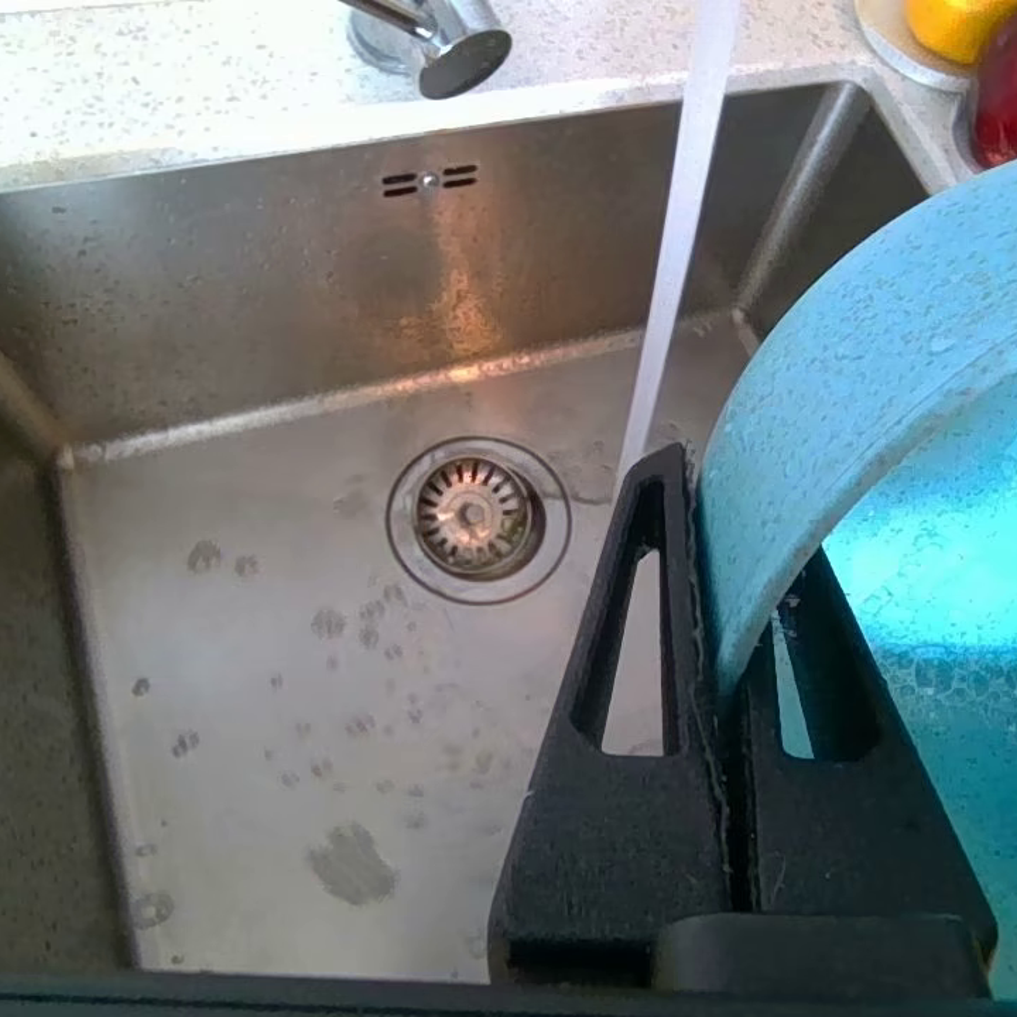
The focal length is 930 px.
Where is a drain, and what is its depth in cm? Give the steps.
Location: (475, 517)
Endpoints: (387, 521), (569, 521)
Span in pixels = 569 - 387 = 182 px
Real span ≈ 12.2 cm
Depth = focal length * real span / span in pixels = 930 * 12.2 / 182 = 62.3 cm
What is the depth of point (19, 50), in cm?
42.2
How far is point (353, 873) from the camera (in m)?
0.513
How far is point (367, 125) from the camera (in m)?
0.451
